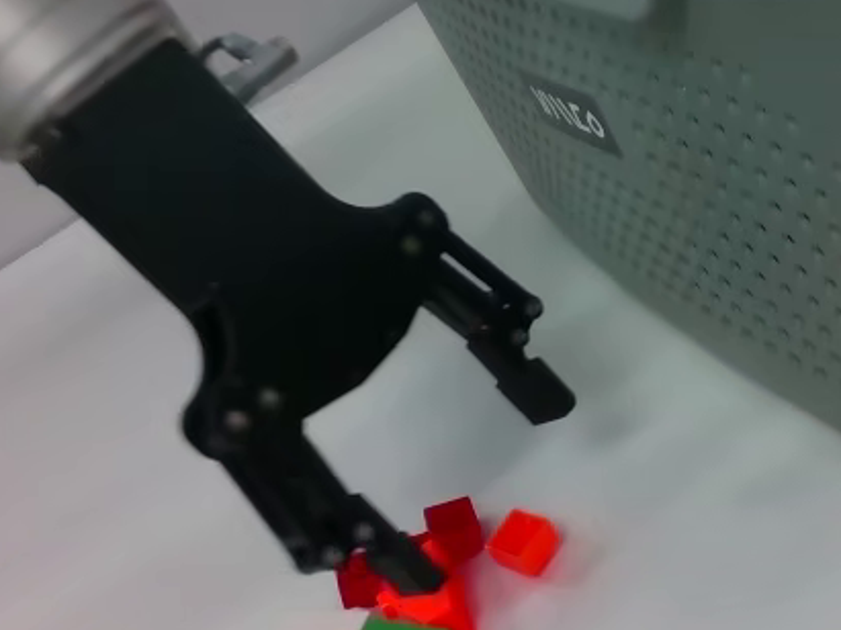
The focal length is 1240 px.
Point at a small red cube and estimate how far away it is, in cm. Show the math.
Pixel: (522, 538)
Edges: (496, 528), (555, 557)
Span in pixels = sqrt((555 - 496)^2 + (557 - 528)^2) = 66 px
Actual span ≈ 2.0 cm
Distance = focal length * actual span / span in pixels = 1240 * 2.0 / 66 = 37.6 cm
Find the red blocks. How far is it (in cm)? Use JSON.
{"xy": [422, 606], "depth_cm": 36.9}
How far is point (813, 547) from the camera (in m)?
0.341
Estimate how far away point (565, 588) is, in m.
0.369
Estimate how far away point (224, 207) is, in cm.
31.4
